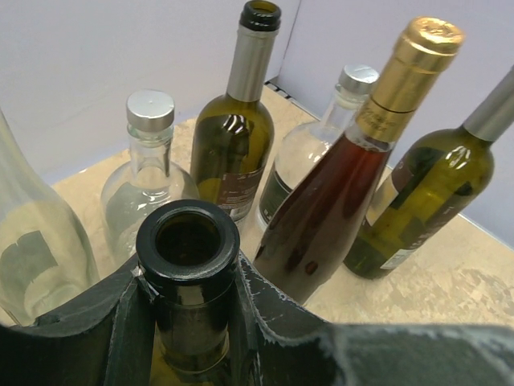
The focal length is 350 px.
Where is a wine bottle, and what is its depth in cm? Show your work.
Location: (440, 177)
Endpoints: (426, 135), (479, 193)
Size in the image = sqrt((479 - 426)^2 + (193 - 135)^2) = 79 px
Actual size ≈ 7.1 cm
Depth = focal length * actual size / size in the image = 350 * 7.1 / 79 = 31.5 cm
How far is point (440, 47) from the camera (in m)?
0.168
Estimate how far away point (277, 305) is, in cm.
8.3
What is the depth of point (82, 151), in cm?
50.0
